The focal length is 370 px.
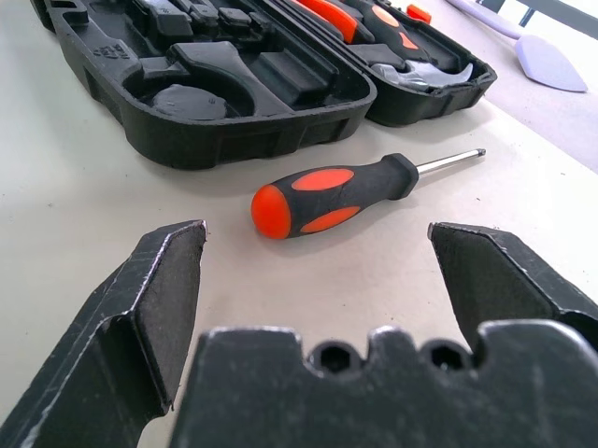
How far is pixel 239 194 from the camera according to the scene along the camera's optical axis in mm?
166

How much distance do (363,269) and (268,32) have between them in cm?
18.5

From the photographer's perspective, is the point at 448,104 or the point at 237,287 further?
the point at 448,104

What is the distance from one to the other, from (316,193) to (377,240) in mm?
47

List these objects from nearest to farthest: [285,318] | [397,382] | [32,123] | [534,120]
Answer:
[397,382]
[285,318]
[32,123]
[534,120]

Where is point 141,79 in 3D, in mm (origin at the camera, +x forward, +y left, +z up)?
(171, 72, 65)

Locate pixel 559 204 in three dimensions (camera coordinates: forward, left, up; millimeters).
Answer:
(242, -173, 10)

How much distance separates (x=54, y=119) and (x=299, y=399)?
17.9 centimetres

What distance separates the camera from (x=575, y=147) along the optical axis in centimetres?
32.1

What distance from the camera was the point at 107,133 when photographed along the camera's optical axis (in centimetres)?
17.0

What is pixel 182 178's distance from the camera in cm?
16.2

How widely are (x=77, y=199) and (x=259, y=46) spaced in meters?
0.168

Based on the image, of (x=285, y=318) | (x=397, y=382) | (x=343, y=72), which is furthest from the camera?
(x=343, y=72)

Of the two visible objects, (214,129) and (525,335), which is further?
(214,129)

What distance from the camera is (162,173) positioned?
16.1 cm

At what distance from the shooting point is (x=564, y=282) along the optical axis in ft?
0.212

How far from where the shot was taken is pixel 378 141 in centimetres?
23.3

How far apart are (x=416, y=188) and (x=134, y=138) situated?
0.483ft

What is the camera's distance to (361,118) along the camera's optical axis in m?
0.200

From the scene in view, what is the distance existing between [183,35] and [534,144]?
0.917ft

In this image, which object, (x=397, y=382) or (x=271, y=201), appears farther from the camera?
(x=271, y=201)

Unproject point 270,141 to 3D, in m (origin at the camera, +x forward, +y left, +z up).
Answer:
(0.169, 0.012, 0.036)

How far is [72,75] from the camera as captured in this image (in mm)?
194
